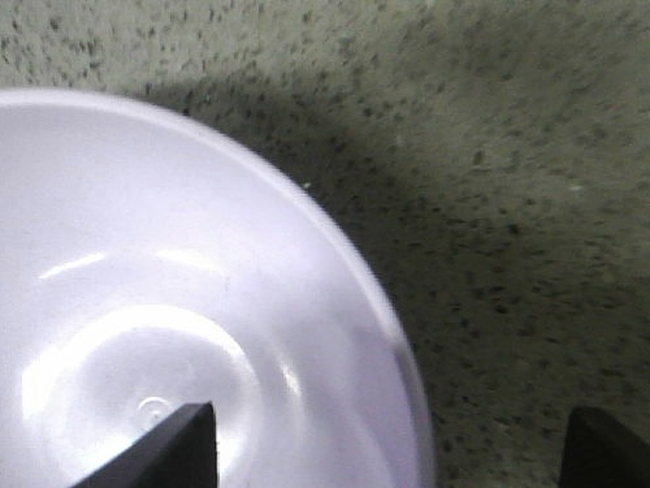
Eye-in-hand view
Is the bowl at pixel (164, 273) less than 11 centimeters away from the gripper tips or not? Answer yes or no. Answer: Yes
